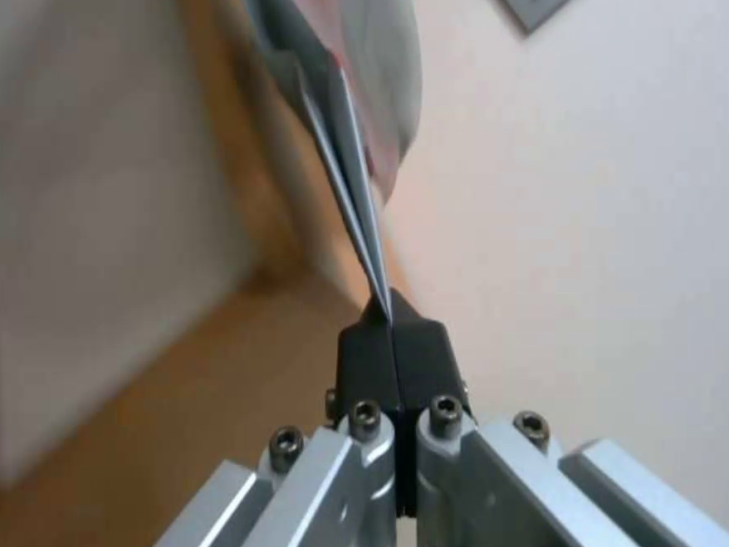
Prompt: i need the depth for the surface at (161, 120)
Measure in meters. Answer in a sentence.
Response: From where the picture was taken, the surface at (161, 120) is about 0.189 m away.

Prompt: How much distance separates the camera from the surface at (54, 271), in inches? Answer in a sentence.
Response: In camera coordinates, the surface at (54, 271) has a depth of 8.0 in.

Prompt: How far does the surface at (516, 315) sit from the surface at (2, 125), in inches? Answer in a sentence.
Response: The Euclidean distance from the surface at (2, 125) to the surface at (516, 315) measures 17.3 in.

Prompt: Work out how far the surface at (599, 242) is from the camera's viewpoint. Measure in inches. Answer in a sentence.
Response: The z-distance from the camera to the surface at (599, 242) is 16.1 in.

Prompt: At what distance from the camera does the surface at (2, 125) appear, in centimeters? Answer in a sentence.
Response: Relative to the camera, the surface at (2, 125) sits at a depth of 24.8 cm.

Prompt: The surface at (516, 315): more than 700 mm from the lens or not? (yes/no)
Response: No

